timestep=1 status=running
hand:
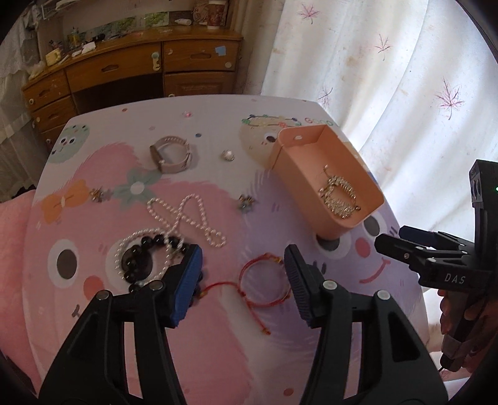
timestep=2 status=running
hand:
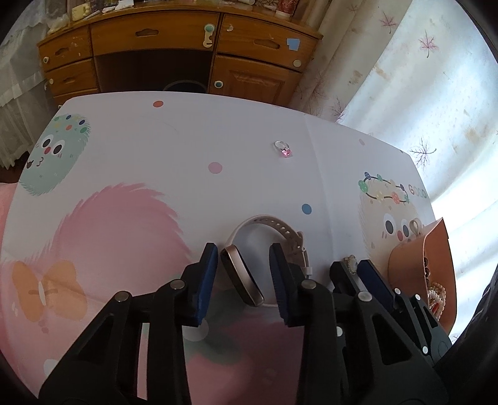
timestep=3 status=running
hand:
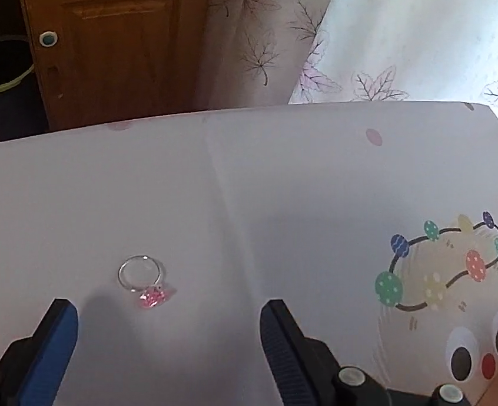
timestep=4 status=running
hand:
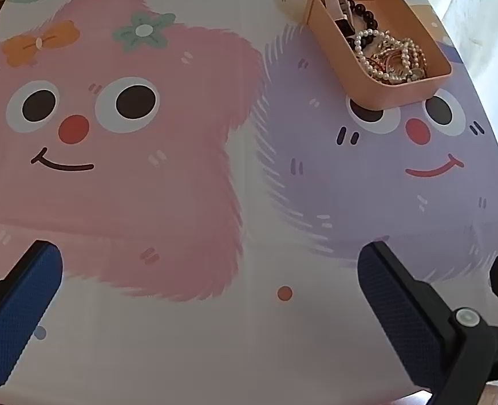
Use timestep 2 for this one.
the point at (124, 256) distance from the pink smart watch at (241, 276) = 9 centimeters.
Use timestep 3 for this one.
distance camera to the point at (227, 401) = 12 centimeters.
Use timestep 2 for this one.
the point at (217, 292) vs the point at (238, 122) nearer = The point at (217, 292).
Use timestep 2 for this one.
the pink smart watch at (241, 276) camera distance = 11 centimeters.
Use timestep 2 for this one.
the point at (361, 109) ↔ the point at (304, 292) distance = 47 centimeters.
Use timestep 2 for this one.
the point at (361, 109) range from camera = 37 centimeters.
